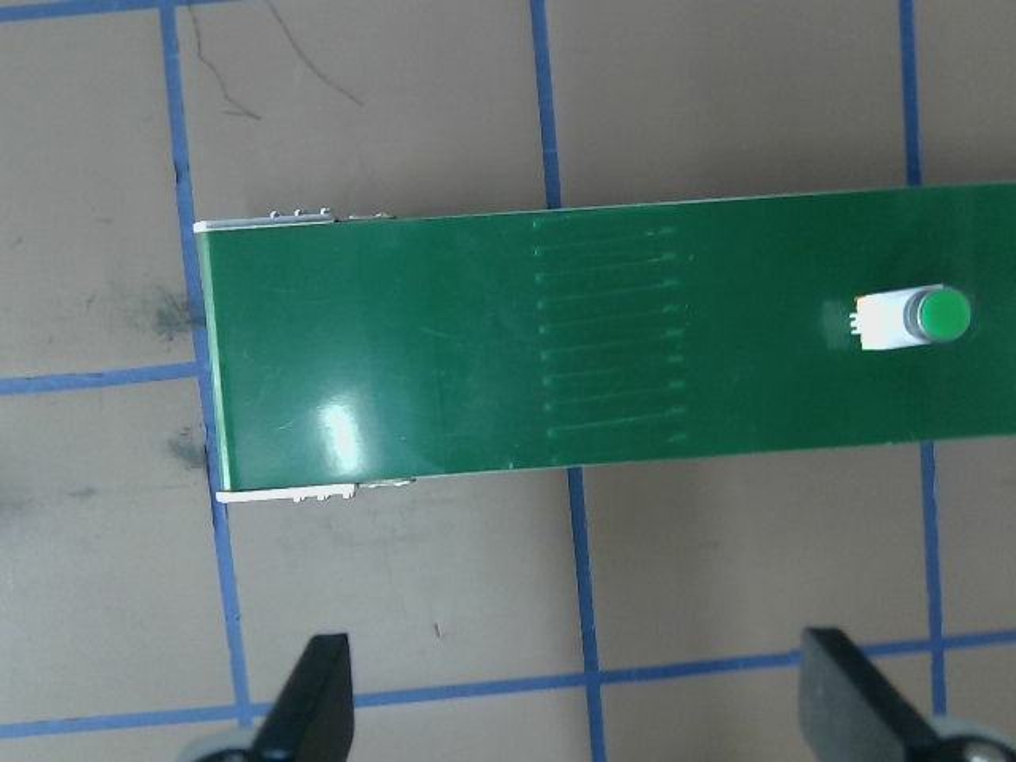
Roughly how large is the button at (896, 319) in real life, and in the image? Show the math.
Physical size ≈ 6.3 cm
Edge pixels: (852, 326), (970, 309)
Apparent size = sqrt((970 - 852)^2 + (326 - 309)^2) = 119 px
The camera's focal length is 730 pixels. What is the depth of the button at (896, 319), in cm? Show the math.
Distance from the camera = focal length * physical size / apparent size = 730 * 6.3 / 119 = 38.6 cm
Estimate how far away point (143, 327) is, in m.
0.49
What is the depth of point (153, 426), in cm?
49.1
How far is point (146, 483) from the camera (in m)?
0.49
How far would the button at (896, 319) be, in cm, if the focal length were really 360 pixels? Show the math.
Distance from the camera = focal length * physical size / apparent size = 360 * 6.3 / 119 = 19.1 cm
